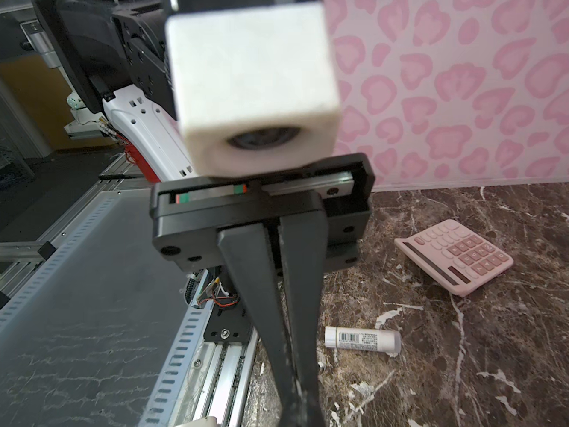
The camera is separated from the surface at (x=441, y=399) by 31.9 cm.
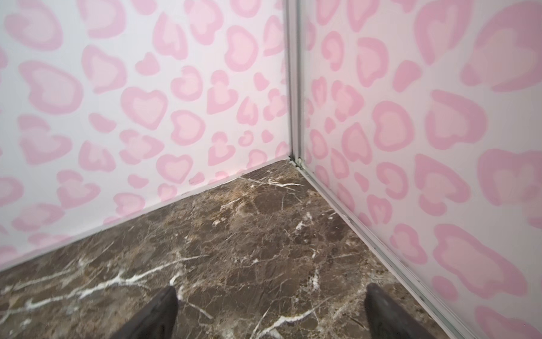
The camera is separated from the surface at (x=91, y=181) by 38.5 cm.
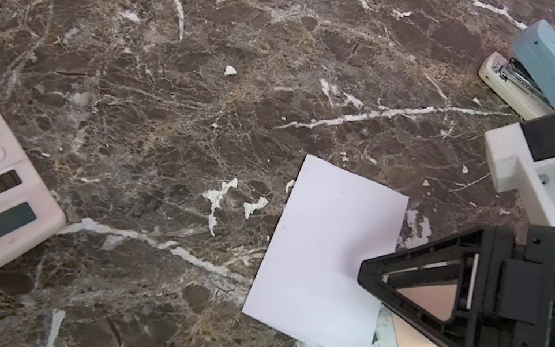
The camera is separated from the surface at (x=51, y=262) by 22.3 cm.
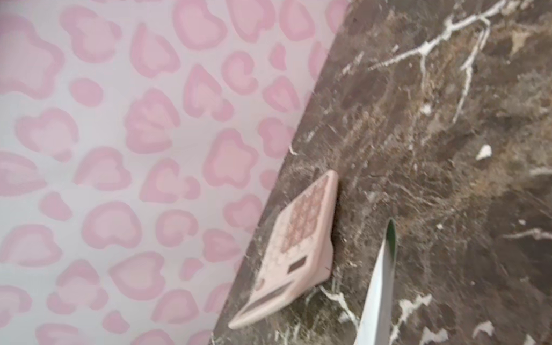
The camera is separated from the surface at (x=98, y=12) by 56.5 cm.
